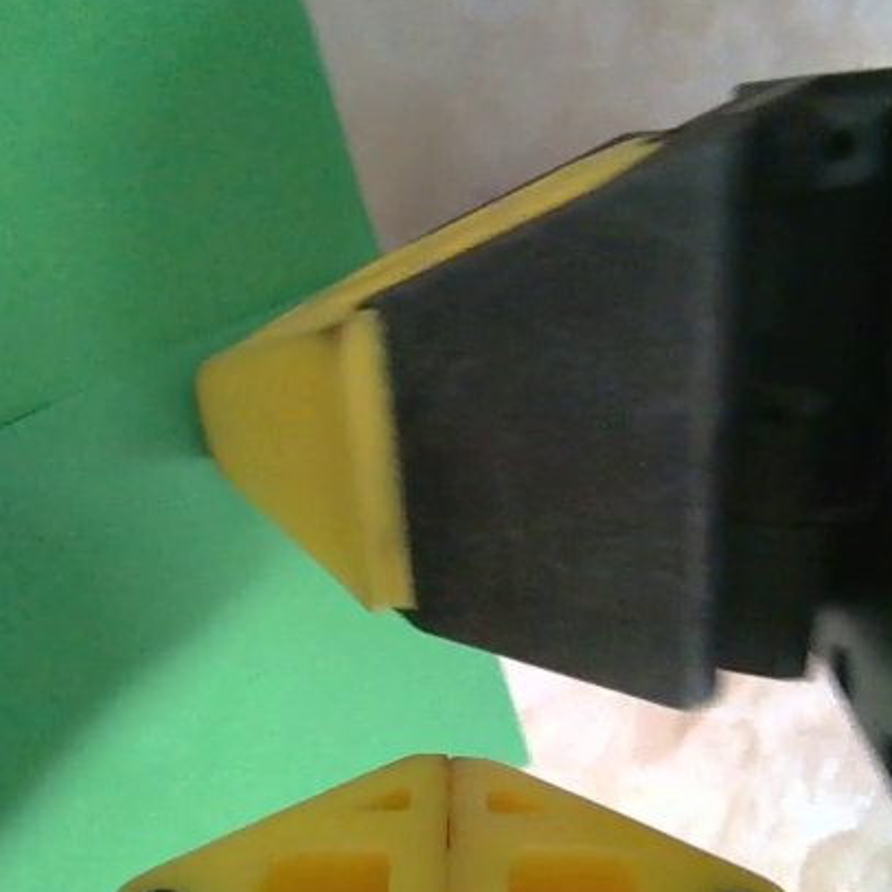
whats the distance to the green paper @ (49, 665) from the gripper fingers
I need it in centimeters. Approximately 5.2 cm.
